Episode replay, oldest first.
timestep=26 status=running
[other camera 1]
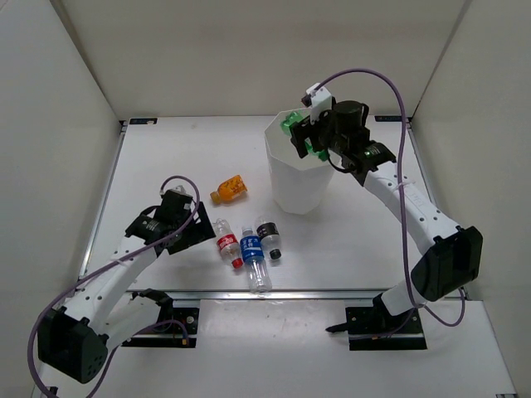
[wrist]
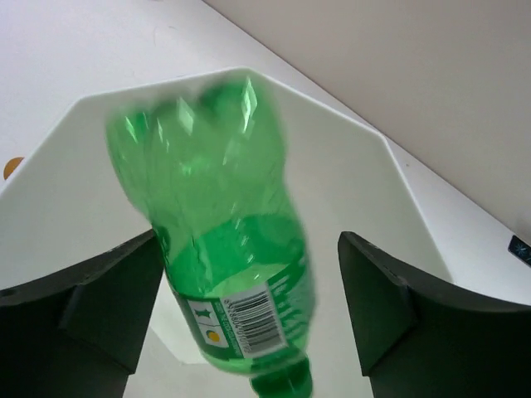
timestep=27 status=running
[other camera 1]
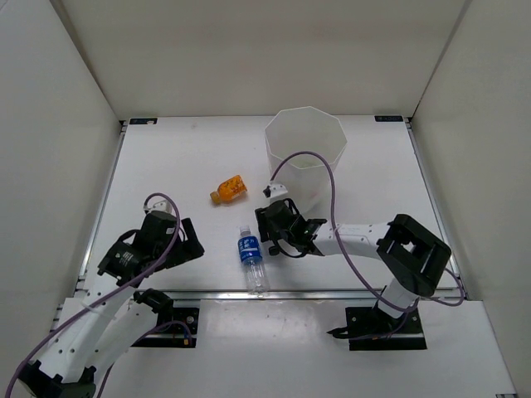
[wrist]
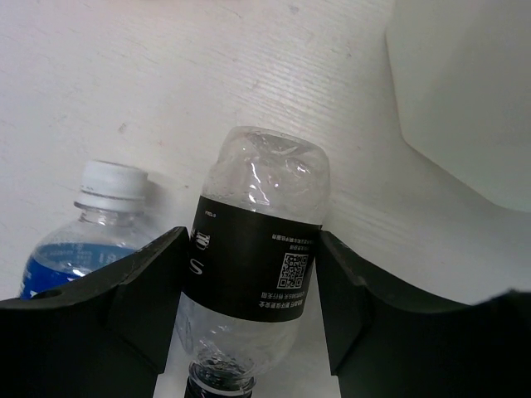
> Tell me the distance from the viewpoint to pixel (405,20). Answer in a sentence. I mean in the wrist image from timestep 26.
Pixel (405,20) lies at roughly 0.379 metres from the camera.
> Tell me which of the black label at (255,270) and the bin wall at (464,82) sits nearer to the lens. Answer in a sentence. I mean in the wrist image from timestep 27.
Of the black label at (255,270) and the bin wall at (464,82), the camera is closer to the black label.
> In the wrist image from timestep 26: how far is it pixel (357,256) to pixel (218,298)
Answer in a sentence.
Between pixel (357,256) and pixel (218,298), the distance is 0.053 metres.
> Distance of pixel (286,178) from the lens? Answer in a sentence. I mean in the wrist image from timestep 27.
From the lens, pixel (286,178) is about 0.138 metres away.
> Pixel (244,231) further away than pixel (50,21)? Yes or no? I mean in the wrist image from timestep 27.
no
